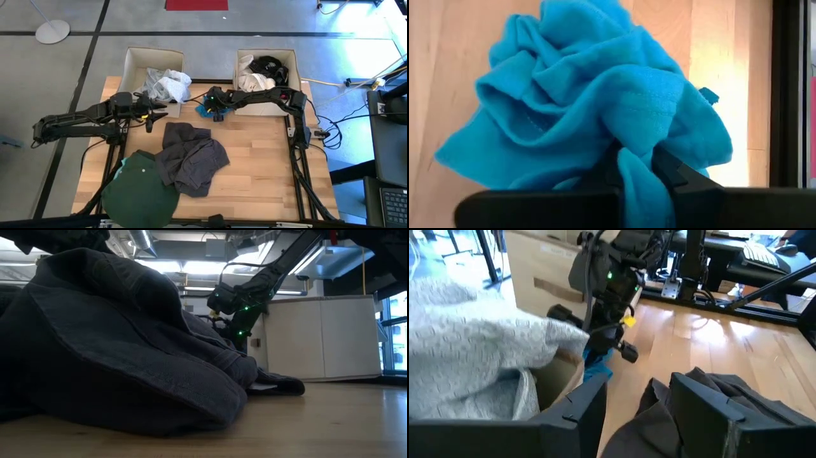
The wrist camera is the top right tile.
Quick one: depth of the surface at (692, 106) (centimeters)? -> 9.6 cm
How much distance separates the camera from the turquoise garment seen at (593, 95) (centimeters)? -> 8.6 cm
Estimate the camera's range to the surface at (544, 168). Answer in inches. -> 3.5 in
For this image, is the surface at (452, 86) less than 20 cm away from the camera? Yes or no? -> yes
